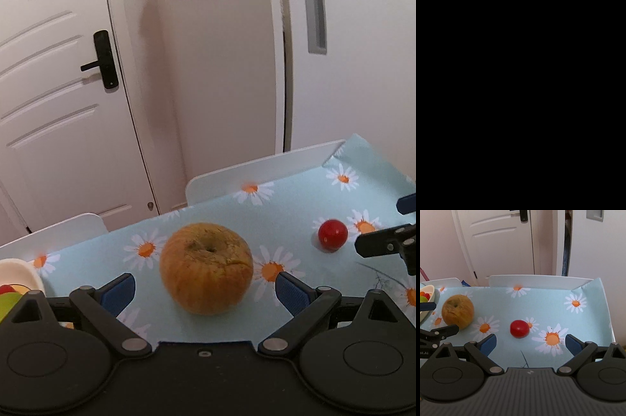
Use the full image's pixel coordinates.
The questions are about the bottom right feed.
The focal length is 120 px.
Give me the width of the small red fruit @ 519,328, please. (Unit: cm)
3.3
